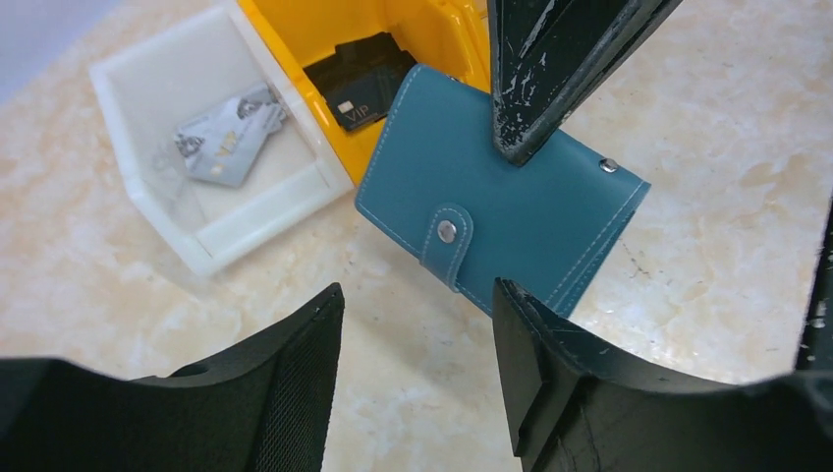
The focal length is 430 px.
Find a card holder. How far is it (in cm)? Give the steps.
Location: (493, 218)
Opposite edges: (379, 140), (600, 265)
Size in the image = sqrt((600 - 379)^2 + (265 - 140)^2) = 254 px
Physical size: about 10.7 cm
Depth = focal length * physical size / size in the image = 430 * 10.7 / 254 = 18.1 cm
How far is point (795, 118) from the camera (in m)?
0.305
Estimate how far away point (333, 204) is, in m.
0.323
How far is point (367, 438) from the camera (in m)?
0.247
